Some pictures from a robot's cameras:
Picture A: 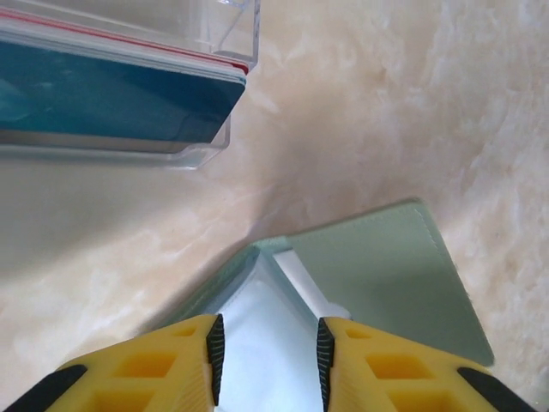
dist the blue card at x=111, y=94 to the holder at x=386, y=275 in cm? 12.2 centimeters
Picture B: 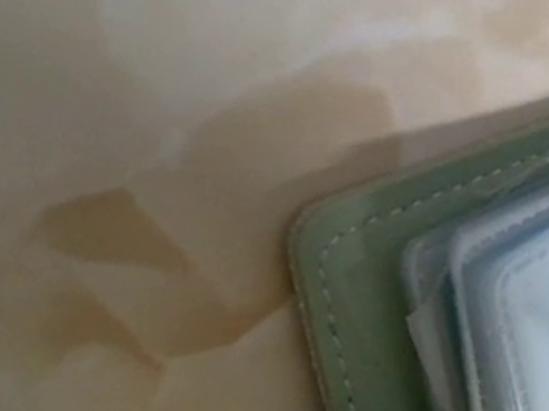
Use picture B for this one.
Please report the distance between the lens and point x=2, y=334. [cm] 7.7 centimeters
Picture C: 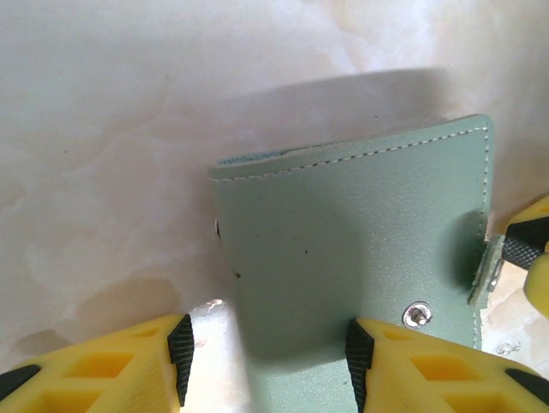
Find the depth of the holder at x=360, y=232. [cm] 8.6 centimeters
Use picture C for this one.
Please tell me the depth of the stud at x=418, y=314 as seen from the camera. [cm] 10.0 centimeters
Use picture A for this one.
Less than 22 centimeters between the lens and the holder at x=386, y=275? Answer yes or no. Yes
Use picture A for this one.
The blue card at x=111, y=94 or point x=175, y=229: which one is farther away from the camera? Point x=175, y=229
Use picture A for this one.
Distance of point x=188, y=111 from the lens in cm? 11.2 centimeters
